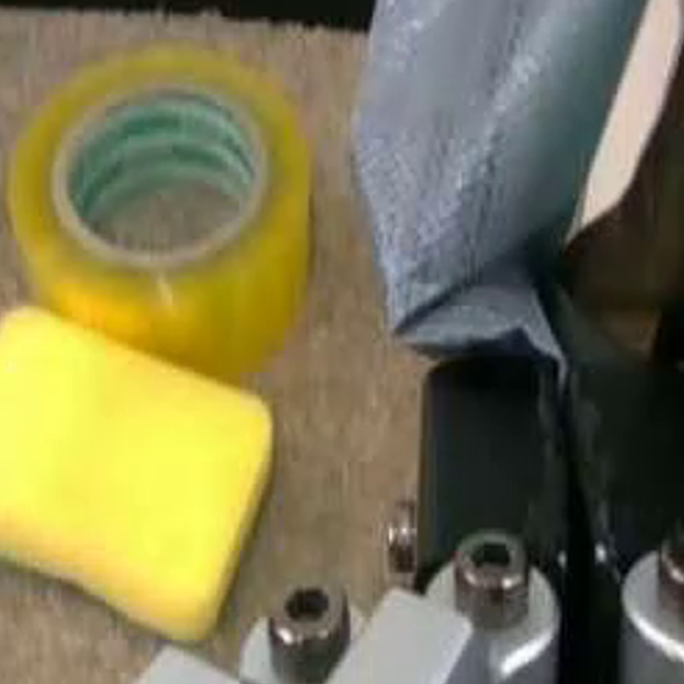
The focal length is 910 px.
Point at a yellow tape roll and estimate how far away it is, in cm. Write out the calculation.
Pixel: (168, 118)
Edge pixels: (21, 139), (308, 253)
Apparent size = √((308 − 21)² + (253 − 139)²) = 309 px
Real size ≈ 12.8 cm
Depth = focal length × real size / apparent size = 910 × 12.8 / 309 = 37.7 cm
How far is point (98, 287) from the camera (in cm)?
35.8
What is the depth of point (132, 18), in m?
0.48
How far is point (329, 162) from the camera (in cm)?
45.6
